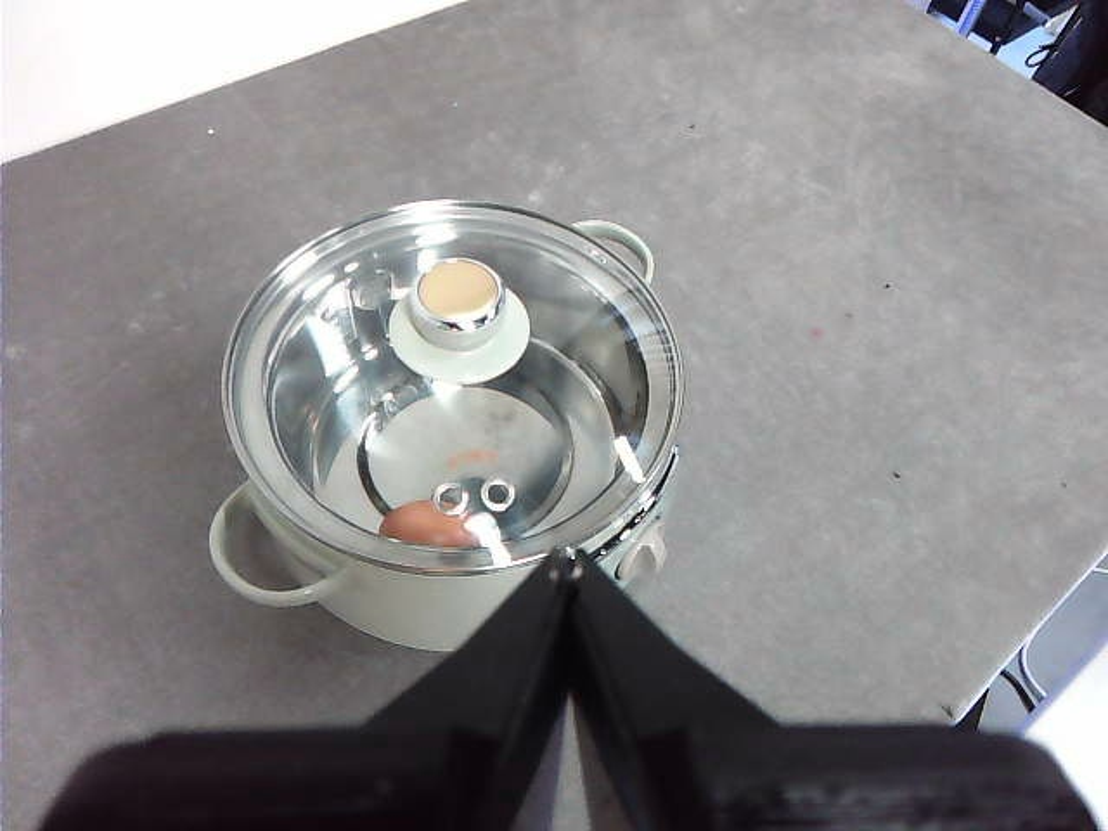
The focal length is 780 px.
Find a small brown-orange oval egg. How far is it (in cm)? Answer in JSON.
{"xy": [418, 523], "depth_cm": 40.8}
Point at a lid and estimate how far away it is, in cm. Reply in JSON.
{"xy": [452, 376], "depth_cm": 37.6}
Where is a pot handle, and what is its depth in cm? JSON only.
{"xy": [283, 598], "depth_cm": 36.4}
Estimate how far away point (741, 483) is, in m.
0.552
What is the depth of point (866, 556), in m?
0.530
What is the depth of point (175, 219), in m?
0.646
